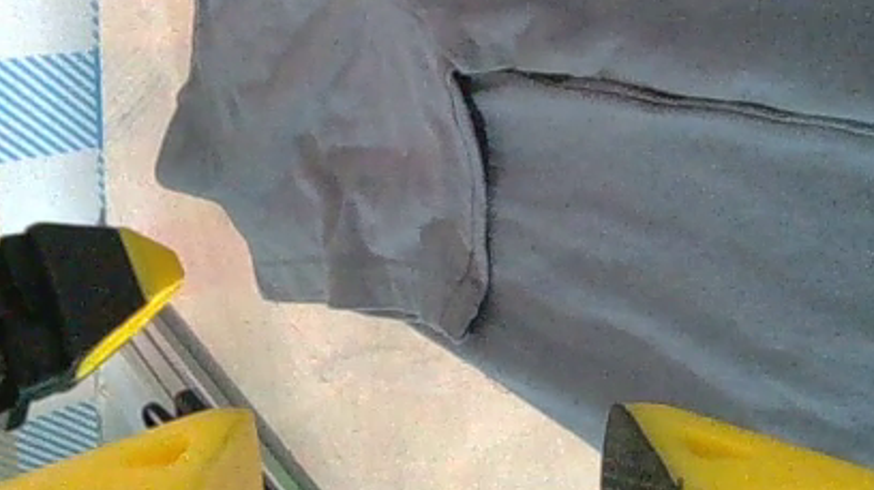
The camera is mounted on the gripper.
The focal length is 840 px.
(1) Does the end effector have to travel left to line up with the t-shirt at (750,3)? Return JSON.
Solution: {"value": false}
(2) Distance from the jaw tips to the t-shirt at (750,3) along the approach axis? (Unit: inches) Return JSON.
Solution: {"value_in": 5.5}
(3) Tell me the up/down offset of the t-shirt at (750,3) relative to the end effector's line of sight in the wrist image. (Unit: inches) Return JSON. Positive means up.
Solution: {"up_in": 0.3}
